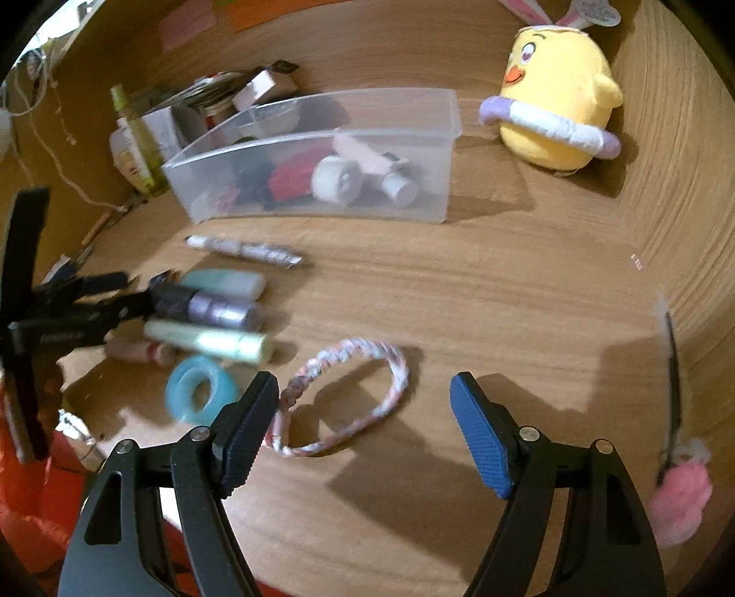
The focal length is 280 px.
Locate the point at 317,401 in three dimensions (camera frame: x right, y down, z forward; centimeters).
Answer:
(-2.2, 4.7, 13.3)

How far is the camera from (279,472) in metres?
0.112

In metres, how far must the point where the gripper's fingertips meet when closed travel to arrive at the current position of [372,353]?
0.016

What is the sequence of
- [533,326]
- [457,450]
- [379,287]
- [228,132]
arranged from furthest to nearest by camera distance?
[228,132], [379,287], [533,326], [457,450]

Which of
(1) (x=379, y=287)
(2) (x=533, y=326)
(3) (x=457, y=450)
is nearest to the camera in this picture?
(3) (x=457, y=450)

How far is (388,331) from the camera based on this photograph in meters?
0.152

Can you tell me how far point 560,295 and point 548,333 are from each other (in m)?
0.033

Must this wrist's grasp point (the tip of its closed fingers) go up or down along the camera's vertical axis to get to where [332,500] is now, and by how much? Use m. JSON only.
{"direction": "down", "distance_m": 0.049}

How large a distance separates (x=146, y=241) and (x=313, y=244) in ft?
0.782

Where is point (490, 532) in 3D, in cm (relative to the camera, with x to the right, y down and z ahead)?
(5.4, 9.7, 8.2)

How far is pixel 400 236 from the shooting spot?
199 millimetres

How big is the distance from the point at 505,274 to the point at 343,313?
0.346 ft

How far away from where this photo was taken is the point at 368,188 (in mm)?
191

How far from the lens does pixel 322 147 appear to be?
6.64 inches

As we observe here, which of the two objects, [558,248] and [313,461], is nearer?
[313,461]

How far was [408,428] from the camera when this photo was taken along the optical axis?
119mm

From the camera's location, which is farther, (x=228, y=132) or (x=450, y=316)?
(x=228, y=132)

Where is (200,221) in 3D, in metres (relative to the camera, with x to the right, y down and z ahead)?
(-0.175, -0.090, 0.261)

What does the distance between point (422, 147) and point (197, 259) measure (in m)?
0.205

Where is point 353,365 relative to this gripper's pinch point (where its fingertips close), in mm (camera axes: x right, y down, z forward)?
(-6, -6, 14)

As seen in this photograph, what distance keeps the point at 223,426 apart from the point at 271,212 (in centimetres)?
20.5

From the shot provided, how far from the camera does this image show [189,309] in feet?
0.506

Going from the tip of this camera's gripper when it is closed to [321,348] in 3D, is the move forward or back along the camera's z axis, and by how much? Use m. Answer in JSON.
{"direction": "forward", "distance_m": 0.022}

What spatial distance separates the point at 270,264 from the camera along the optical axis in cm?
20.0

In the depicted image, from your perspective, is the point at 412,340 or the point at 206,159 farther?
the point at 206,159

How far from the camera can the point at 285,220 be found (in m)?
0.232

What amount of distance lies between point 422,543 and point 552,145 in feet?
0.997
